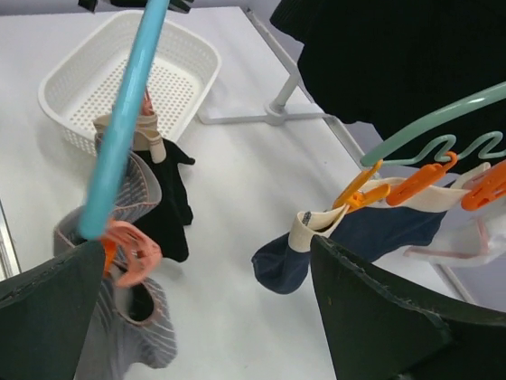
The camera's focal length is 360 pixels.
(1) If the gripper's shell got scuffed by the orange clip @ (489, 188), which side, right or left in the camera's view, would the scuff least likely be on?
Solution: Left
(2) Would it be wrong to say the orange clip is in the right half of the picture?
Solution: No
